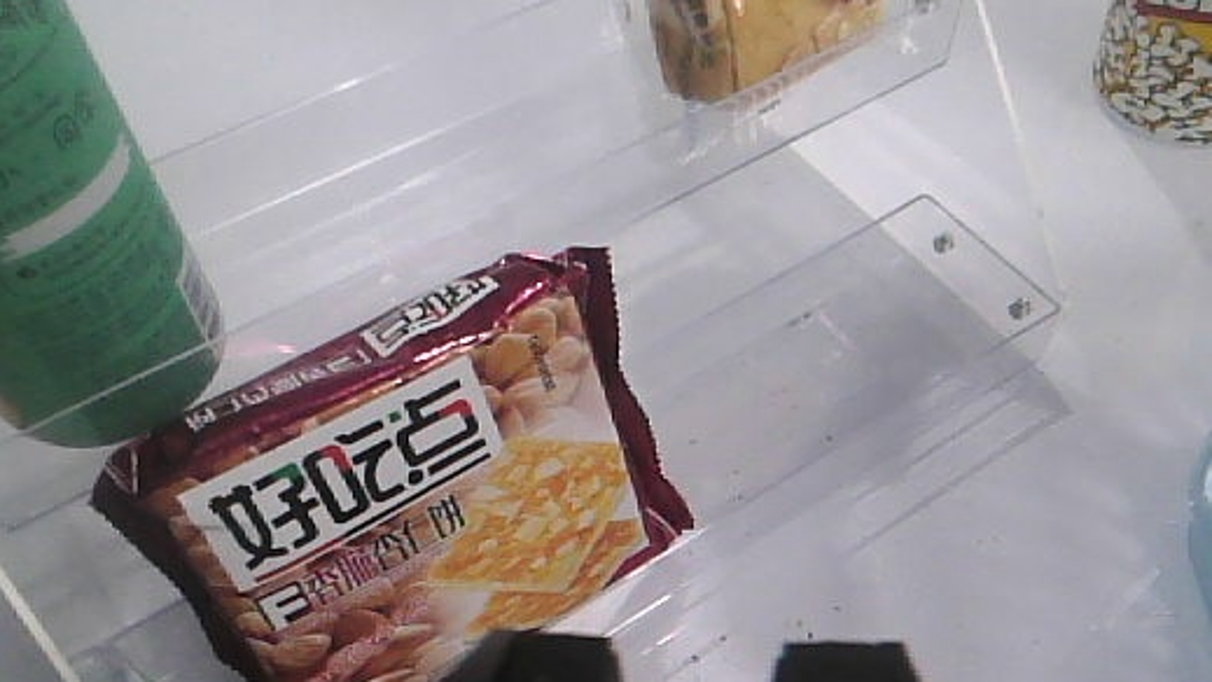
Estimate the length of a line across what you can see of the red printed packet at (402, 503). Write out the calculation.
Physical size ≈ 13.3 cm
Edges: (200, 617), (624, 380)
Size in the image = √((624 − 200)² + (617 − 380)²) = 486 px
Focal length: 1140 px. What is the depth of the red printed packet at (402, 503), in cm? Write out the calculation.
Depth = focal length × physical size ÷ size in the image = 1140 × 13.3 ÷ 486 = 31.2 cm
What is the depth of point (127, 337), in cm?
29.2
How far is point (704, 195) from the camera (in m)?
0.523
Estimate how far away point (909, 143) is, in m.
0.543
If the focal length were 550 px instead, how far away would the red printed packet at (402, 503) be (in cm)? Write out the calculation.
Depth = focal length × physical size ÷ size in the image = 550 × 13.3 ÷ 486 = 15.1 cm
